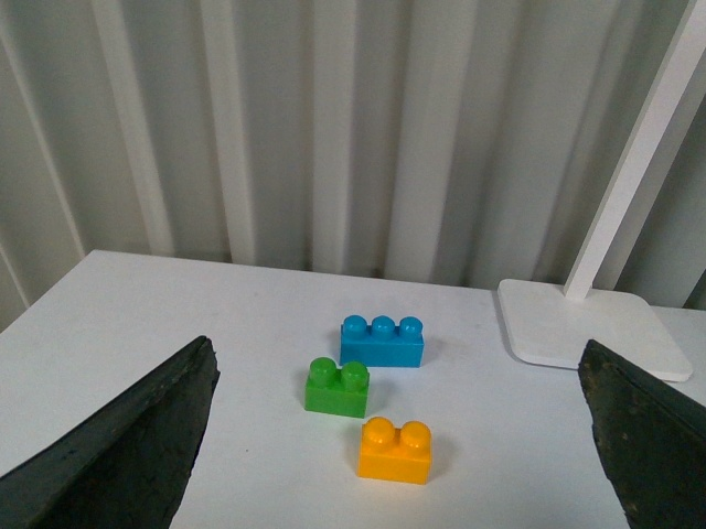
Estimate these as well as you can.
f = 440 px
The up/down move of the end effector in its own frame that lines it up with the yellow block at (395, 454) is 10.3 inches down.
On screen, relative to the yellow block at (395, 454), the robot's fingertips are higher.
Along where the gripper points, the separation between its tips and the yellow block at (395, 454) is 6.7 inches.
